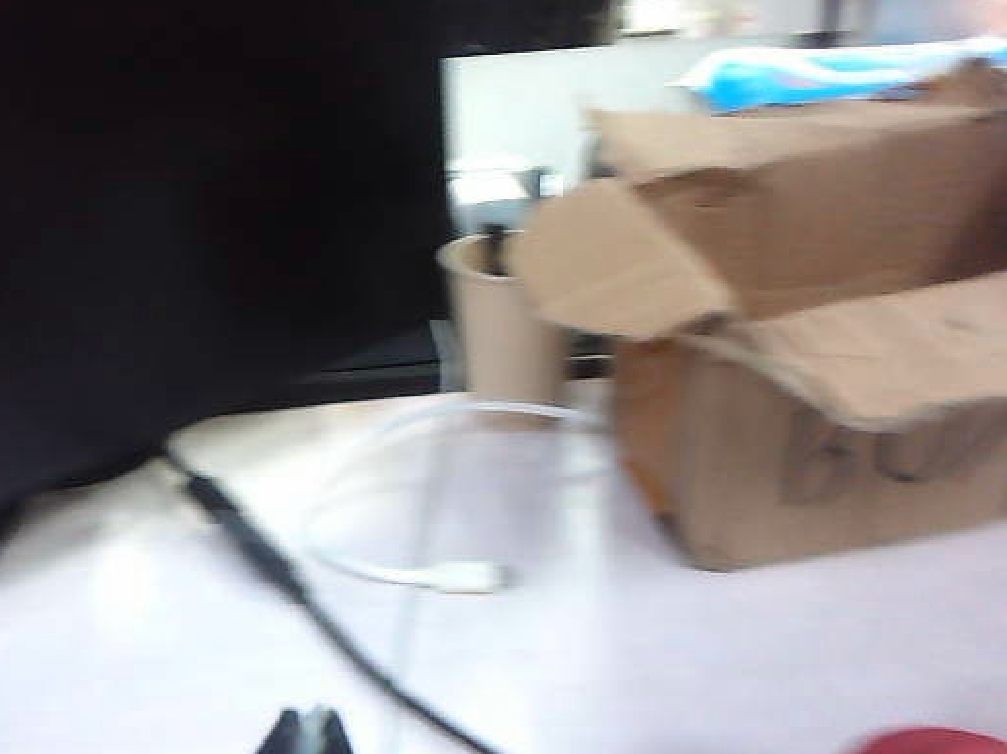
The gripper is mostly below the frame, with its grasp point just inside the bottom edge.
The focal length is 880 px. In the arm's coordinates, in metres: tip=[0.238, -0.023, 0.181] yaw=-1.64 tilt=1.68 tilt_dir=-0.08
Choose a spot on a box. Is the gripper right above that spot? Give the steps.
Box: pixel (793, 267)
Going straight down, the gripper lands: below the picture
Offset right in the picture ≈ 0.185 m
Offset up in the picture ≈ 0.325 m
Picture right, in the arm's axes = (cos(yaw), sin(yaw)) = (cos(-1.64), sin(-1.64)) = (-0.069, -0.998)
Picture up, in the arm's axes = (-sin(yaw), cos(yaw)) = (0.998, -0.069)
Move = offset right × picture right + offset up × picture up = 0.185 × (-0.069, -0.998) + 0.325 × (0.998, -0.069) = (0.312, -0.207) m
New position = tip + move = (0.238, -0.023) + (0.312, -0.207) = (0.550, -0.230) m
Length of the move = √(0.312² + (-0.207)²) = 0.374 m
Lined up (within 0.02 m)? 0.374 ≥ 0.02, so no
